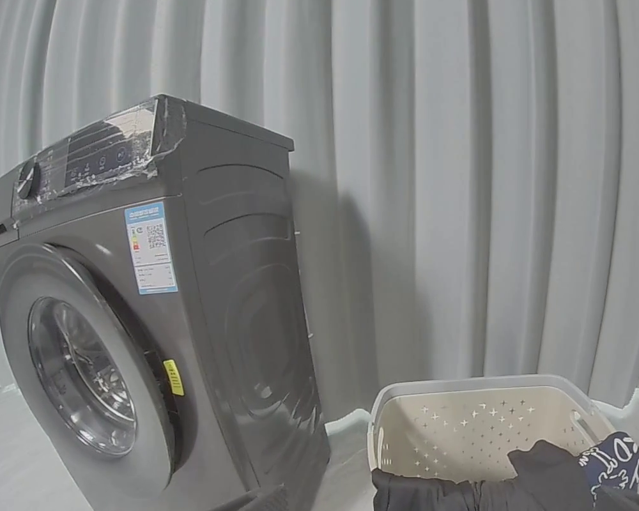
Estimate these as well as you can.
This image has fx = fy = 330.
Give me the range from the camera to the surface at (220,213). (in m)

0.519 m.

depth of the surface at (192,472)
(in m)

Maybe 0.502 m.

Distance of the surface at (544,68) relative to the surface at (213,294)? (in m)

I get 0.903 m.

